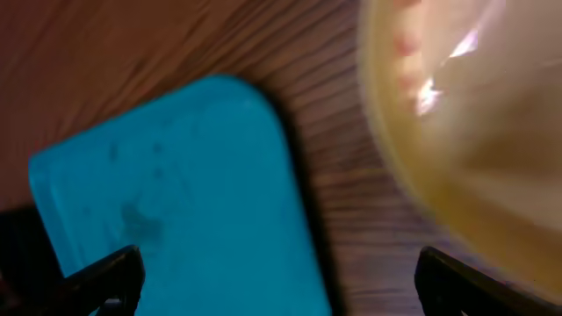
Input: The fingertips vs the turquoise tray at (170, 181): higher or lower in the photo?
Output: lower
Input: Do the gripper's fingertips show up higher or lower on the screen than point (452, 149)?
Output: lower
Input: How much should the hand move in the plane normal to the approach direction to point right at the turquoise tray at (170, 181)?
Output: 9.1 cm left, 4.6 cm down
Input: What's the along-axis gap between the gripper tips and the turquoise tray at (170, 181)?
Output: 13.5 cm
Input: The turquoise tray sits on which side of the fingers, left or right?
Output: left
